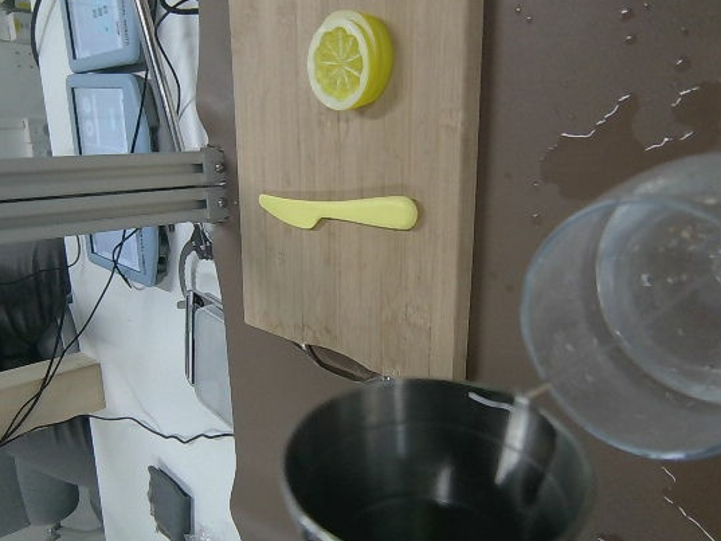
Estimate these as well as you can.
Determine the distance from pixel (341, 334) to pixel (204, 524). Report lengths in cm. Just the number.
64

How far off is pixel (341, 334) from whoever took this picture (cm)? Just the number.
49

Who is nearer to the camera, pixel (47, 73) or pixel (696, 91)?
pixel (696, 91)

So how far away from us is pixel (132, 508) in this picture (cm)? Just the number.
117

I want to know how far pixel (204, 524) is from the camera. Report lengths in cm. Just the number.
97

